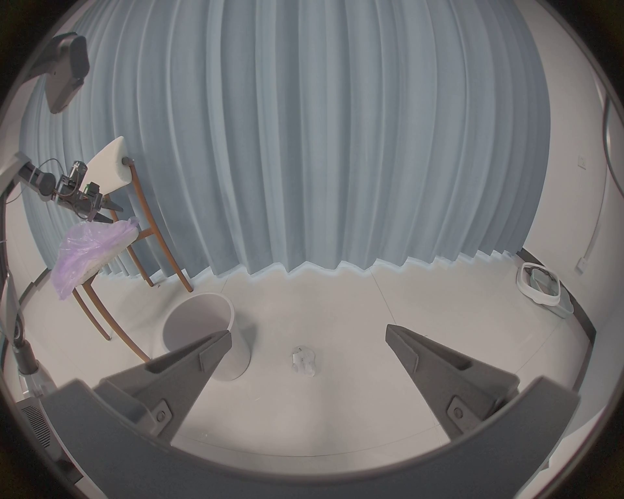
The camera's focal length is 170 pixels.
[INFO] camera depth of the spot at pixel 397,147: 555 mm
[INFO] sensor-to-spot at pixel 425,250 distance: 802 mm
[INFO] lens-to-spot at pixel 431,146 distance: 517 mm
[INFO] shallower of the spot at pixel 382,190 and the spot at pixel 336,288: The spot at pixel 382,190
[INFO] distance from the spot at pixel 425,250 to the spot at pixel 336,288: 537 mm
